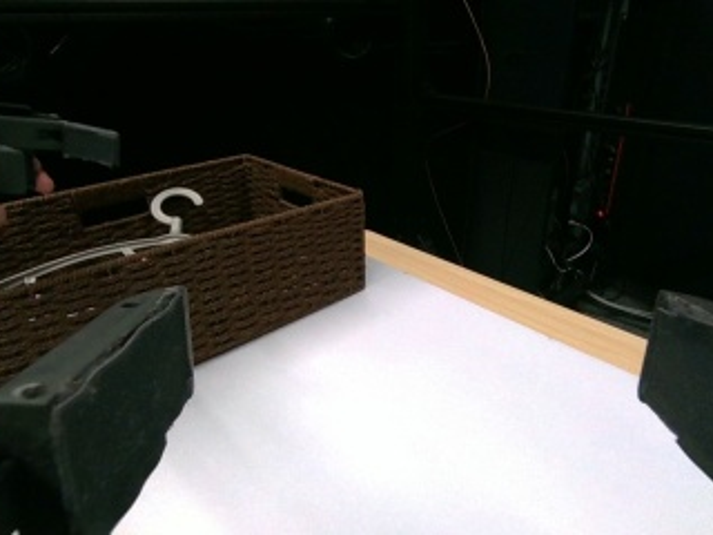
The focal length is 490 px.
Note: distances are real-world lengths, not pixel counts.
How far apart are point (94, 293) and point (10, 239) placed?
0.803ft

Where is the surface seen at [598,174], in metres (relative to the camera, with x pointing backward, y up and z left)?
(-1.728, 0.335, -0.877)

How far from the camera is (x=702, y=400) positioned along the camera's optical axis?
0.254 feet

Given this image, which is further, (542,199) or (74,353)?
(542,199)

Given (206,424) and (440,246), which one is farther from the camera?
(440,246)

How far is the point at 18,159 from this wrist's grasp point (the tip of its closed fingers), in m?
0.241

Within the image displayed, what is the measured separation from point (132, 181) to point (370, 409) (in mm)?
417

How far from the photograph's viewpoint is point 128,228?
0.609 m

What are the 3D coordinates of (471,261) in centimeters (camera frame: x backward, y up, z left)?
(-173.9, 2.0, -41.5)

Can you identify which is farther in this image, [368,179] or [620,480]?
[368,179]

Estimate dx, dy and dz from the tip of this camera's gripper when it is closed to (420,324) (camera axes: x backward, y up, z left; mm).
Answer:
(-393, -51, -56)

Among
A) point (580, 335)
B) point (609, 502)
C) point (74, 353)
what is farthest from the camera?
point (580, 335)

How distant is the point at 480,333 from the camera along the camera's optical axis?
486 millimetres

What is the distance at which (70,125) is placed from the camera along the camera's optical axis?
1.109 ft

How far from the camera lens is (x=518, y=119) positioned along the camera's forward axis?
4.012ft

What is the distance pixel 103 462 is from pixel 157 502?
1.015ft

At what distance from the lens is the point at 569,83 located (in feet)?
4.369

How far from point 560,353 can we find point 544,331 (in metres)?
0.068

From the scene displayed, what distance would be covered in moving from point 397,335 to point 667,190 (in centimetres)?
124.0

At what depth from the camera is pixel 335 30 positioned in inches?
45.94

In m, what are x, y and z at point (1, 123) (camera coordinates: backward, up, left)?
(-0.317, 0.094, 0.231)

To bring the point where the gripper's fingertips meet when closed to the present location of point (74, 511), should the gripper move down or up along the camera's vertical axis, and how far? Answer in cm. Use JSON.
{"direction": "down", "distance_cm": 2.2}

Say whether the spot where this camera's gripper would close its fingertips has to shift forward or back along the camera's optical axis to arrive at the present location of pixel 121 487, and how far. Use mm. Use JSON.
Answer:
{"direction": "back", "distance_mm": 41}

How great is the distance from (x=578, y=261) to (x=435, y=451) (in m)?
1.571

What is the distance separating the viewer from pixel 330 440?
0.371 m

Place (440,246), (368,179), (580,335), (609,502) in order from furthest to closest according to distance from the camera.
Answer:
(440,246) > (368,179) > (580,335) > (609,502)

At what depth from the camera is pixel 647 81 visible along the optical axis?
5.001 ft
